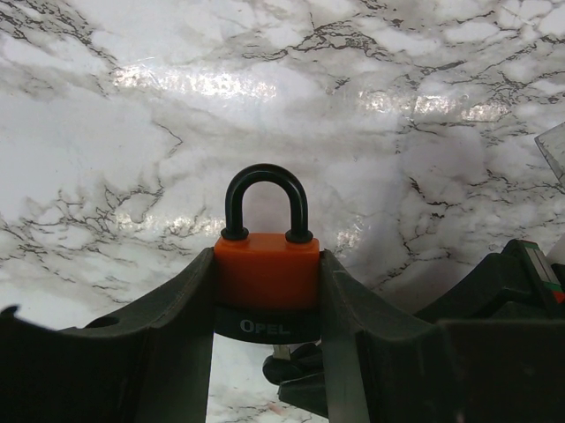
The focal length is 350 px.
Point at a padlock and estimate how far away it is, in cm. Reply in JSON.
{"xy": [267, 270], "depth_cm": 13.2}
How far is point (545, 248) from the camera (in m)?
0.19
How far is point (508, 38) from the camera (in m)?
0.16
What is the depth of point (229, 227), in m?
0.14
